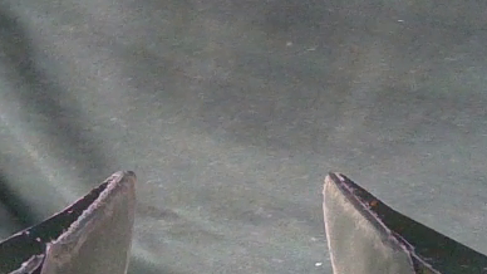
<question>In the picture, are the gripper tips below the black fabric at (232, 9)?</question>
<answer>Yes.</answer>
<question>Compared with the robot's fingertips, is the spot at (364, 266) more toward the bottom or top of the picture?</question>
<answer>The spot at (364, 266) is nearer the bottom of the picture than the robot's fingertips.</answer>
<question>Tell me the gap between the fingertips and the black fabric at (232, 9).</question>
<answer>I estimate 56 millimetres.</answer>
